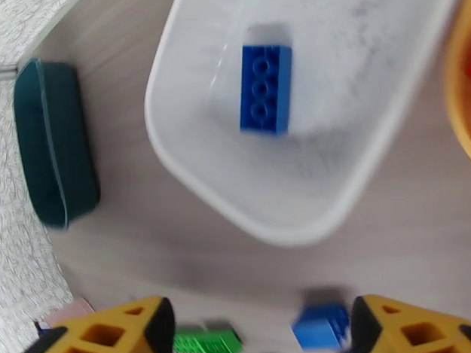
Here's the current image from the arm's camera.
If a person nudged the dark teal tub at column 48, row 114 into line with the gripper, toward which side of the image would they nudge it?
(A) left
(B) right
(B)
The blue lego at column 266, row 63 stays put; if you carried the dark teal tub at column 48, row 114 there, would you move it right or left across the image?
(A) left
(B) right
(B)
